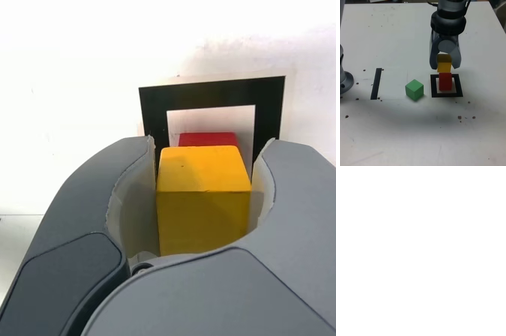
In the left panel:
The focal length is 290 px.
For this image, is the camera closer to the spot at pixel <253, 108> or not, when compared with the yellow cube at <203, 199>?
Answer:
no
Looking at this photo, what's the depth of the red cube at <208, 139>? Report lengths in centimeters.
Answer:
It's 20.6 cm away.
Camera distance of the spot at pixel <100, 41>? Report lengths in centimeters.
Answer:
18.9 cm, roughly.
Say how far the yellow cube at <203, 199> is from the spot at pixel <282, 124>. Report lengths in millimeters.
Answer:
117 mm
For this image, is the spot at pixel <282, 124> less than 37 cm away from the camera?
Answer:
yes
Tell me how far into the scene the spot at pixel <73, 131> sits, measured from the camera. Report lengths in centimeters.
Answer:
I'd estimate 22.3 cm.
